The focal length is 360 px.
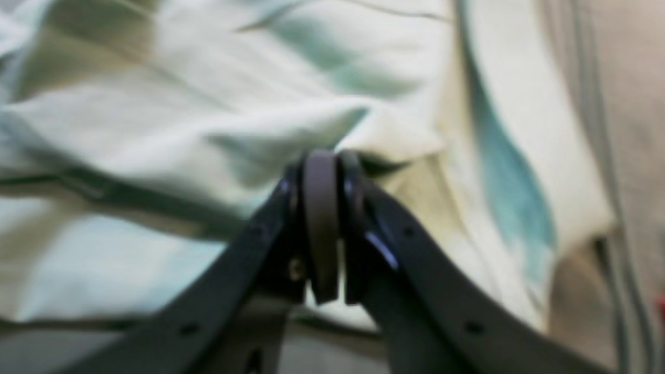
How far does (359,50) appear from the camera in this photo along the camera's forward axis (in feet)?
0.525

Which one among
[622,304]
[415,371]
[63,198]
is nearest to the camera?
[415,371]

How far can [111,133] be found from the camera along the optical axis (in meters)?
0.155

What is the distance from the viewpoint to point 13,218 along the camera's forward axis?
15.8cm

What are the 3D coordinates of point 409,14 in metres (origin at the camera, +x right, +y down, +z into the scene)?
(0.035, -0.078, 0.166)

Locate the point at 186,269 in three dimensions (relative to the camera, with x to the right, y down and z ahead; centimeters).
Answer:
(-6.2, 3.5, 15.1)

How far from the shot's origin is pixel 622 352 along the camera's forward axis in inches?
5.08

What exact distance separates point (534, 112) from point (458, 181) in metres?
0.049

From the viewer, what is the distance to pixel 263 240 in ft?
0.262

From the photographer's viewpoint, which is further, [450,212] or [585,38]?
[585,38]

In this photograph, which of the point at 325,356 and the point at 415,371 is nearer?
the point at 415,371

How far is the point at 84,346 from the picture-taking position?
145 mm

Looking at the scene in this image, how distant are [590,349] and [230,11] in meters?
0.204

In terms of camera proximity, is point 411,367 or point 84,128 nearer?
point 411,367

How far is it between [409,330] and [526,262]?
9.2cm

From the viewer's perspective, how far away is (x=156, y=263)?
0.153 meters

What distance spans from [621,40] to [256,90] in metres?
0.179

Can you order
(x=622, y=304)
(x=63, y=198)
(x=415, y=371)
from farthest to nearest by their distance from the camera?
(x=63, y=198)
(x=622, y=304)
(x=415, y=371)

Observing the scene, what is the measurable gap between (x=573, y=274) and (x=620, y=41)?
0.122 metres

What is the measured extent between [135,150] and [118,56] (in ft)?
0.146

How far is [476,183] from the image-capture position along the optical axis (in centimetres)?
15.5

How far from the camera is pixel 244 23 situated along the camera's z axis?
167 millimetres

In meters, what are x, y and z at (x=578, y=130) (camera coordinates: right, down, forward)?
(0.111, -0.026, 0.162)
